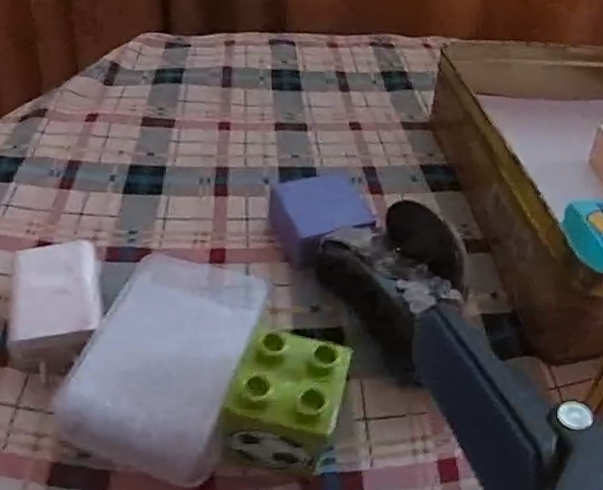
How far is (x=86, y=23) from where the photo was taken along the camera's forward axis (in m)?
0.59

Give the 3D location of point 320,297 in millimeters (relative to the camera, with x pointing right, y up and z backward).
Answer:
(8, -23, -219)

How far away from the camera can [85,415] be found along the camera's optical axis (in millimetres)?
145

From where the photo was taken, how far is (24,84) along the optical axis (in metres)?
0.70

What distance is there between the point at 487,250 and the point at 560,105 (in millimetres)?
159

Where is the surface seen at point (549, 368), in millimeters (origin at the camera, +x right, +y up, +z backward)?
(107, -55, -197)

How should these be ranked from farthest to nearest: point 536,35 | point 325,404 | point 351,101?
1. point 536,35
2. point 351,101
3. point 325,404

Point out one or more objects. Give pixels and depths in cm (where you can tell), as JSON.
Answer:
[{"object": "clear plastic case", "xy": [162, 381]}, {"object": "green brick", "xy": [288, 385], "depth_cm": 14.6}, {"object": "white charger", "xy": [55, 301], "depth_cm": 17.7}, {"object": "grey rock", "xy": [384, 285], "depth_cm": 19.0}, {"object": "purple block", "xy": [322, 209], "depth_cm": 23.0}]

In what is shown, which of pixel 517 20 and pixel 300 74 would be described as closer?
pixel 300 74

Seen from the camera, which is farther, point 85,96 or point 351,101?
point 351,101

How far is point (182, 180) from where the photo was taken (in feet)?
0.87

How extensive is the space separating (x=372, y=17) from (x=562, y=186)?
0.37 meters

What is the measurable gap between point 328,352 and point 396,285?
0.05 metres

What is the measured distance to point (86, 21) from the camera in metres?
0.59

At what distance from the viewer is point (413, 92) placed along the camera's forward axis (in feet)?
1.15

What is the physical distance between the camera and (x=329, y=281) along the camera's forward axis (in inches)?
8.53

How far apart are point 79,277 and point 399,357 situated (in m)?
0.13

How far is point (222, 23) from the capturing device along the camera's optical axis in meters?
0.60
